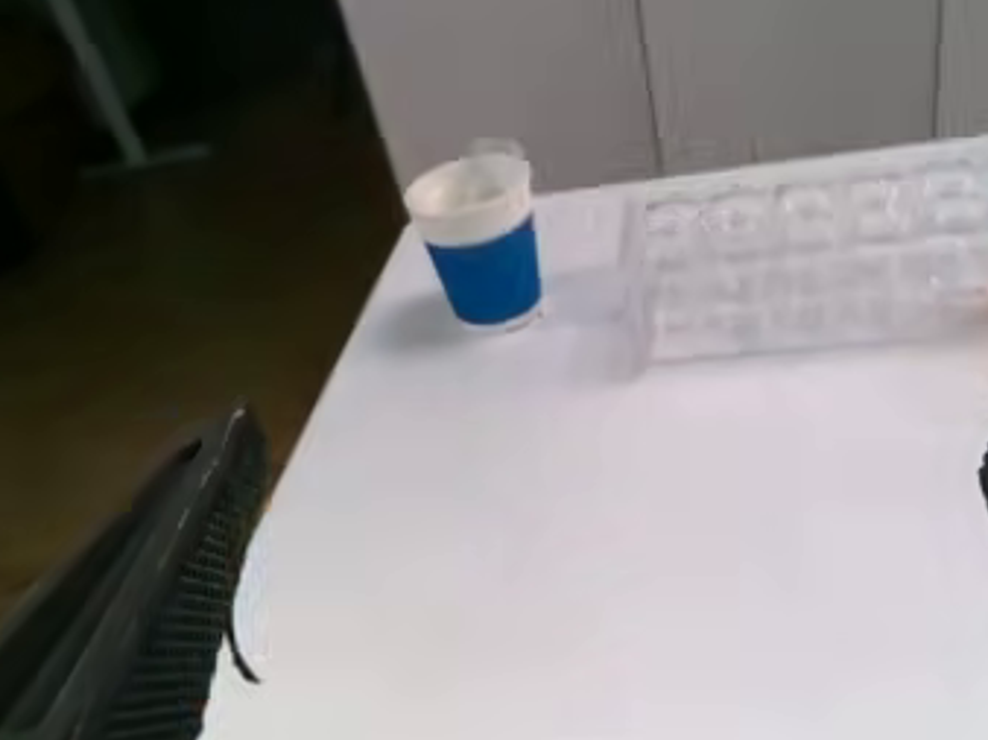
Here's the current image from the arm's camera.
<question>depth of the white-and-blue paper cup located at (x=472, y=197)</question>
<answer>It's about 58.5 cm away.</answer>
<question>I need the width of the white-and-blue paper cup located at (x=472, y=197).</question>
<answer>Approximately 6.4 cm.</answer>
